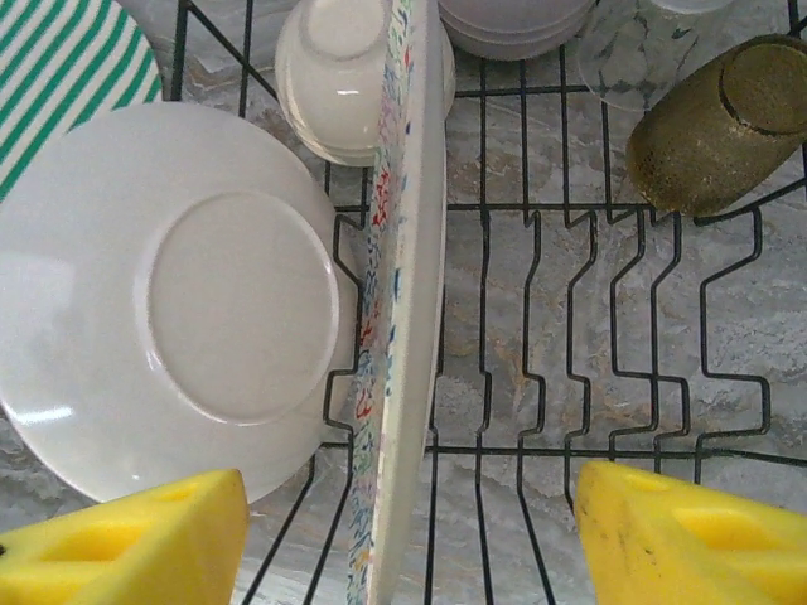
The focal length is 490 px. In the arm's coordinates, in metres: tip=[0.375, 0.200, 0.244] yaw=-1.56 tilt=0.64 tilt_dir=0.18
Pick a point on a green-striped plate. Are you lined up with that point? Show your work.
Green-striped plate: at (77, 57)
Spot straight below the gripper: (410, 489)
Offset right in the image ≈ -0.274 m
Offset up in the image ≈ 0.274 m
Image right, in the arm's axes = (cos(yaw), sin(yaw)) = (cos(-1.56), sin(-1.56)) = (0.011, -1.000)
Image up, in the arm's axes = (-sin(yaw), cos(yaw)) = (1.000, 0.011)
Move = offset right * image right + offset up * image up = -0.274 * (0.011, -1.000) + 0.274 * (1.000, 0.011) = (0.271, 0.277) m
New position = tip + move = (0.375, 0.200) + (0.271, 0.277) = (0.646, 0.477) m
Length of the move = sqrt(0.271^2 + 0.277^2) = 0.388 m
Lined up (within 0.02 m)? 0.388 >= 0.02, so no
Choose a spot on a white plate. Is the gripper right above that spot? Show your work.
White plate: at (178, 322)
Spot straight below the gripper: (410, 489)
Offset right in the image ≈ -0.106 m
Offset up in the image ≈ 0.049 m
Image right, in the arm's axes = (cos(yaw), sin(yaw)) = (cos(-1.56), sin(-1.56)) = (0.011, -1.000)
Image up, in the arm's axes = (-sin(yaw), cos(yaw)) = (1.000, 0.011)
Move = offset right * image right + offset up * image up = -0.106 * (0.011, -1.000) + 0.049 * (1.000, 0.011) = (0.048, 0.107) m
New position = tip + move = (0.375, 0.200) + (0.048, 0.107) = (0.423, 0.307) m
Length of the move = sqrt(0.048^2 + 0.107^2) = 0.117 m
Lined up (within 0.02 m)? 0.117 >= 0.02, so no
